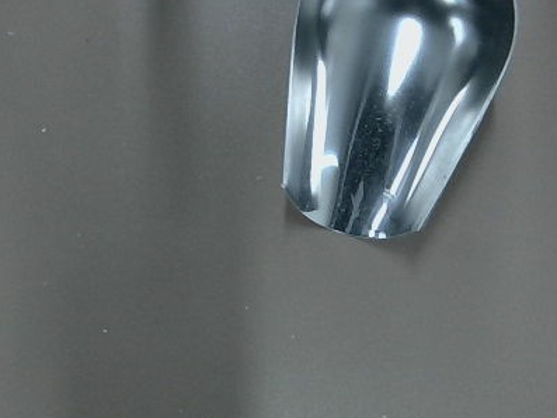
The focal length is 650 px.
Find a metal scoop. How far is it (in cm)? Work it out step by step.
Location: (404, 28)
Edges: (295, 29), (508, 56)
Size in the image = sqrt((508 - 295)^2 + (56 - 29)^2) = 215 px
Actual size: about 9.6 cm
Distance from the camera = focal length * actual size / size in the image = 650 * 9.6 / 215 = 29.0 cm
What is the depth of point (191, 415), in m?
0.315
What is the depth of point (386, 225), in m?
0.303
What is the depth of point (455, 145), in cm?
29.8
